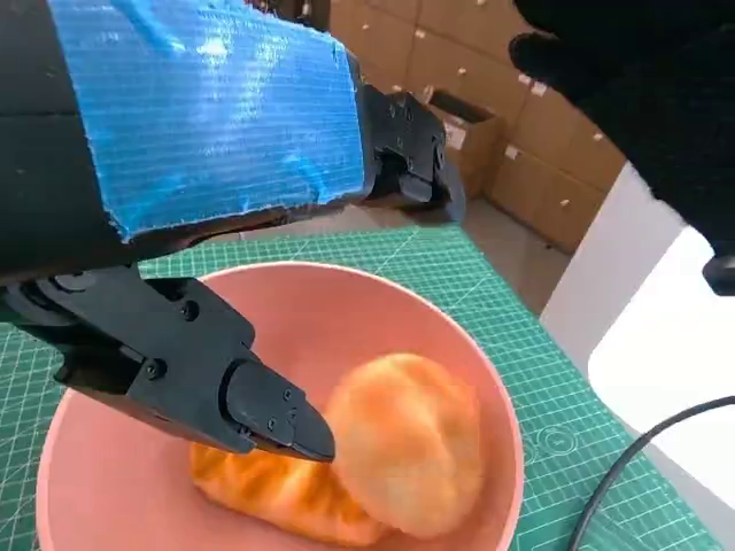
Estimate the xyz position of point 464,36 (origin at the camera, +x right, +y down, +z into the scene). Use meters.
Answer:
(0.391, -0.961, 1.774)

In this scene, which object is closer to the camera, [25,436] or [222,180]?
[222,180]

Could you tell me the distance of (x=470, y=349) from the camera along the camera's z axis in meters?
0.24

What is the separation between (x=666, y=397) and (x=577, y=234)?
92.9 centimetres

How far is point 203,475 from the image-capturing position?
0.719 feet

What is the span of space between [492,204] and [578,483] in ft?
5.88

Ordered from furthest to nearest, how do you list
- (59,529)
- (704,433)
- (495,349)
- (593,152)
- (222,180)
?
(593,152) > (704,433) > (495,349) > (59,529) > (222,180)

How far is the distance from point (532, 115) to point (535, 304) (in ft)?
2.31

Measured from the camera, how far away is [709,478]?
0.70 metres

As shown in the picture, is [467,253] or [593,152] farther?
[593,152]

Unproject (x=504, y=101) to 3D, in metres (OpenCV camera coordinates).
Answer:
(0.532, -0.678, 1.718)

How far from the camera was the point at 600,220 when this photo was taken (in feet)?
2.70

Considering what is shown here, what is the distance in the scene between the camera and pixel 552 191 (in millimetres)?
1667

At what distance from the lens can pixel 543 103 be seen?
1.59 meters

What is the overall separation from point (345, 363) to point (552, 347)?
7.60 inches

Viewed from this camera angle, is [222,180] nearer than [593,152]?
Yes

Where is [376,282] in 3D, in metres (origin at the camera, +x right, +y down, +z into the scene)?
(0.006, 0.003, 0.272)

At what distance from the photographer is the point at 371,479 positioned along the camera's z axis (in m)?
0.20

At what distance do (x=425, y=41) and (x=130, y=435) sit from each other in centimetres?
207.6

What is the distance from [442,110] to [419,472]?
176.4 cm

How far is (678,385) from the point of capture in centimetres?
80.0

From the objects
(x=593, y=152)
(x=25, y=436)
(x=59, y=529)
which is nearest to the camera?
(x=59, y=529)

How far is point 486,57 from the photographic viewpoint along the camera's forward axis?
5.651ft
